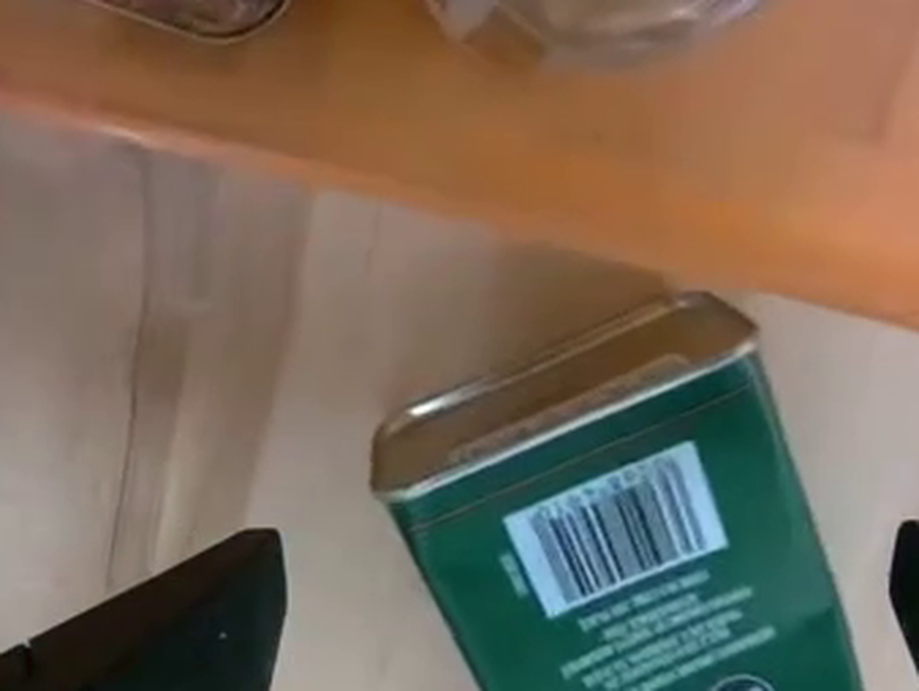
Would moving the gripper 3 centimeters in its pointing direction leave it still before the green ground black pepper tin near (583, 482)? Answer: Nope.
